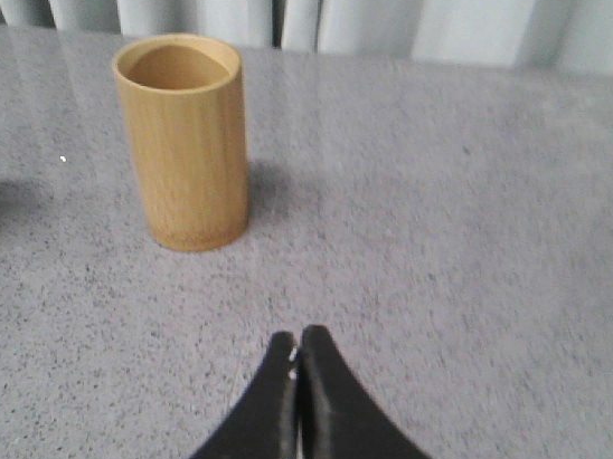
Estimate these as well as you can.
Operator: How far away from the viewer does the spot at (66, 47) sit? In centimeters, please. Return JSON.
Robot: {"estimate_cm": 64}
Operator: Depth reading at the spot at (82, 13)? In centimeters, please. Return JSON.
Robot: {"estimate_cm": 68}
Operator: Which of the spot at (470, 330) or the spot at (34, 413) is the shorter distance from the camera? Return JSON.
Robot: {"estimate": "spot at (34, 413)"}
Operator: Is the spot at (572, 273) less than 68 centimetres out from the lens? Return JSON.
Robot: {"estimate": true}
Operator: Okay, the spot at (538, 66) versus the spot at (118, 312): which one's closer to the camera? Return JSON.
Robot: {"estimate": "spot at (118, 312)"}
